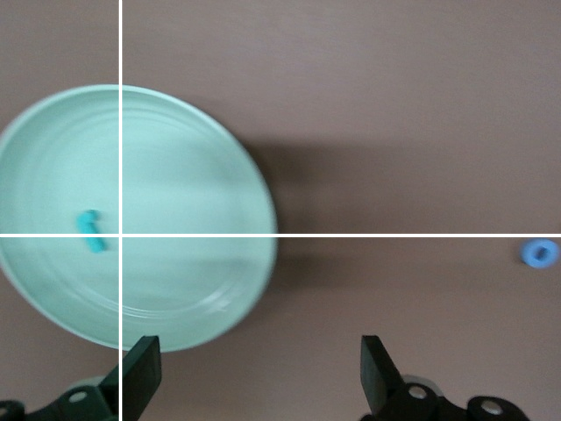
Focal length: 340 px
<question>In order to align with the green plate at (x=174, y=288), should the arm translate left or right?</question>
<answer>Left</answer>
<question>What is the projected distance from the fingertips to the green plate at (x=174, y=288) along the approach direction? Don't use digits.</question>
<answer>Eleven centimetres</answer>
